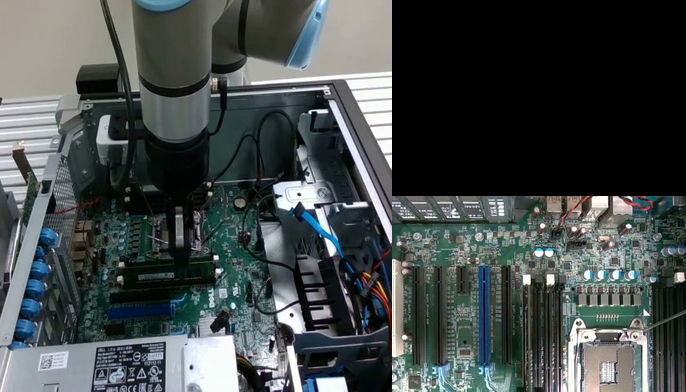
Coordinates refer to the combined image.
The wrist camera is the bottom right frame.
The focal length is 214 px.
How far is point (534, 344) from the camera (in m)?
0.201
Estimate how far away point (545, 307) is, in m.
0.200
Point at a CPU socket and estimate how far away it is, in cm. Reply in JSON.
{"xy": [608, 368], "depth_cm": 20.2}
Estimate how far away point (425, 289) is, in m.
0.201
